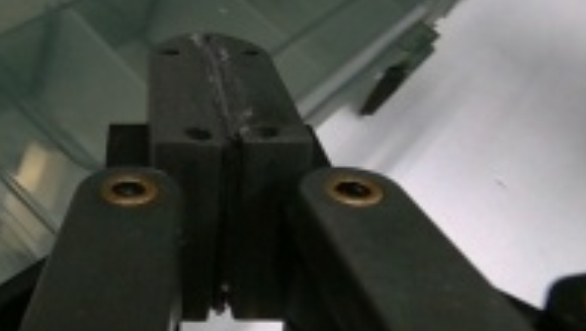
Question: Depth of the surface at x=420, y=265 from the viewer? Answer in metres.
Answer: I'd estimate 0.068 metres.

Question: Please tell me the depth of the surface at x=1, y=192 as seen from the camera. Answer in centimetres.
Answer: It's roughly 12.5 centimetres from the lens.

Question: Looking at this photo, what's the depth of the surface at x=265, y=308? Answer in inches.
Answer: Around 3.6 inches.

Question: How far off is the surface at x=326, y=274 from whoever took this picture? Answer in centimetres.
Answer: Close to 7.1 centimetres.

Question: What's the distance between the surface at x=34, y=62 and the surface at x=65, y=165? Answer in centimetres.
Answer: roughly 3.2 centimetres

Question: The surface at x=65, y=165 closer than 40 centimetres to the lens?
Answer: Yes.

